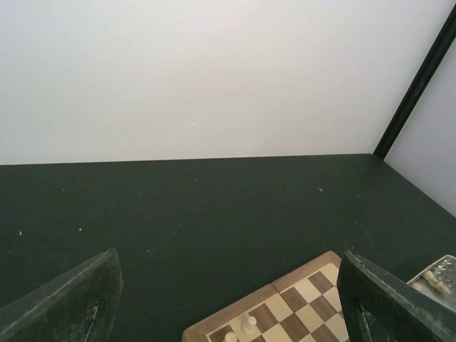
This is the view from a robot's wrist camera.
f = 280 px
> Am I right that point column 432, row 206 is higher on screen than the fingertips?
yes
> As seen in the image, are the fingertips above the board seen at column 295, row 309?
yes
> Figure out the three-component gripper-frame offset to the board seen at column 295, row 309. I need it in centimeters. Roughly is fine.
right: 9 centimetres, down: 26 centimetres, forward: 19 centimetres
